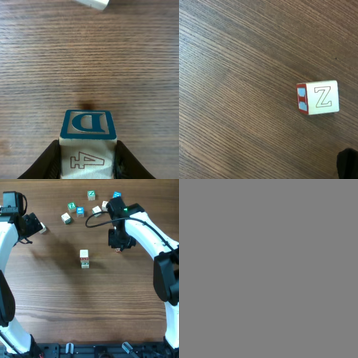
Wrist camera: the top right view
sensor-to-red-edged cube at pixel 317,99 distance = 0.163 m.
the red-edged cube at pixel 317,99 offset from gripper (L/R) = Right 0.056 m.
